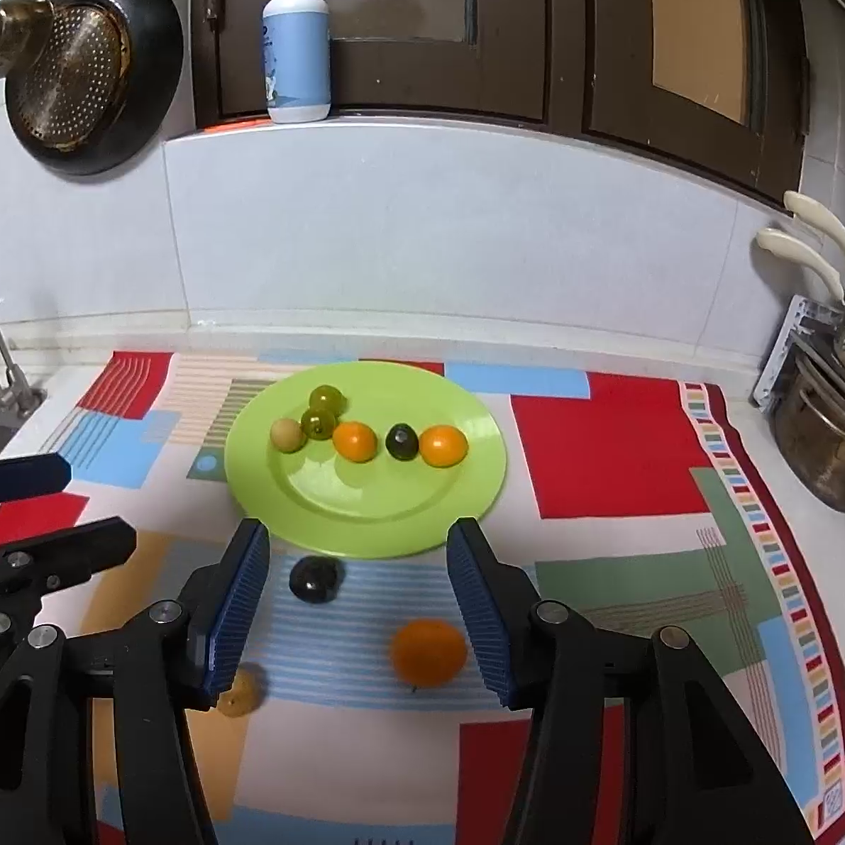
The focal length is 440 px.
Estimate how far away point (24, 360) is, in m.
0.481
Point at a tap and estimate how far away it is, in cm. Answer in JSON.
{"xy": [18, 394], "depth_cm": 40.9}
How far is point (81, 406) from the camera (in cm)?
39.3
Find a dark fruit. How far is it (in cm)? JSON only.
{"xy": [313, 580], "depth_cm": 24.0}
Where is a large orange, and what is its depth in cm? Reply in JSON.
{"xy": [428, 648], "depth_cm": 19.6}
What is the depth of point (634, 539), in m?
0.275
